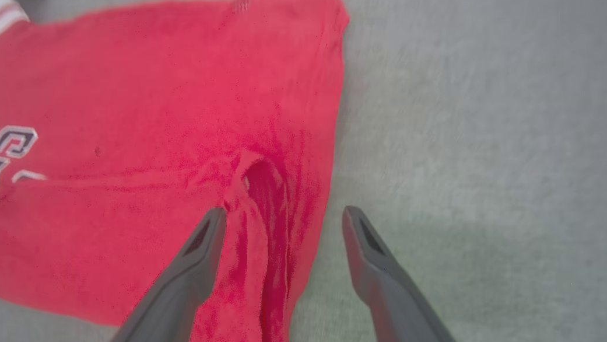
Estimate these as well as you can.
* **true distance the garment near (137,102) to the point at (45,292):** 14.8 cm
* **the garment near (137,102) camera range:** 19.0 cm
* **the point at (48,7) camera distance:** 26.0 cm
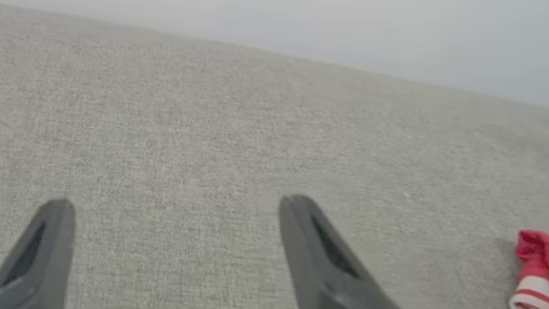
* **true distance the point at (239,306) to the point at (502,293):** 12.8 cm
* **the point at (438,274) camera range:** 25.6 cm
* **the point at (186,198) camera distance:** 24.5 cm
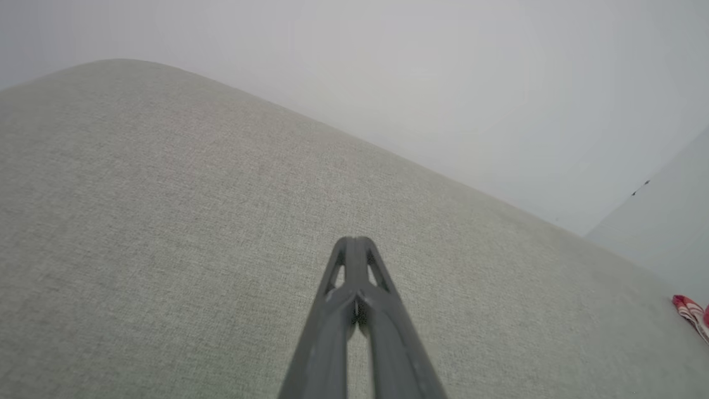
* **true distance the point at (147,245) to the point at (19,391):** 8.8 cm
* **the point at (19,391) camera range:** 12.3 cm
* **the point at (229,311) camera distance:** 18.0 cm
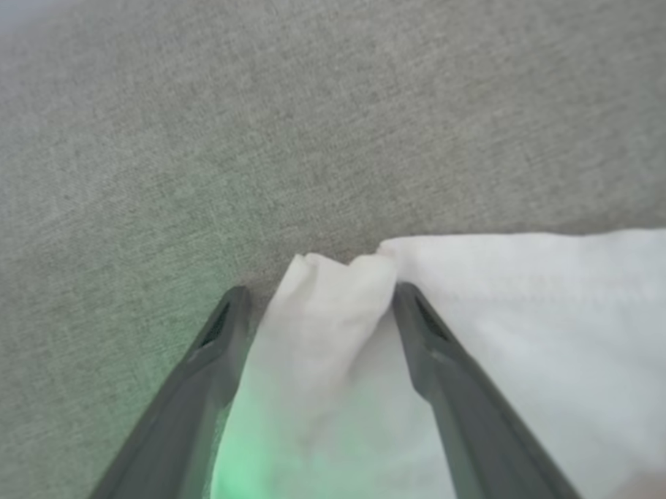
* **true distance the white sleeve near (517,315) to the point at (262,260):** 8.0 cm
* **the white sleeve near (517,315) camera range:** 10.8 cm
* **the point at (107,215) camera distance:** 11.8 cm
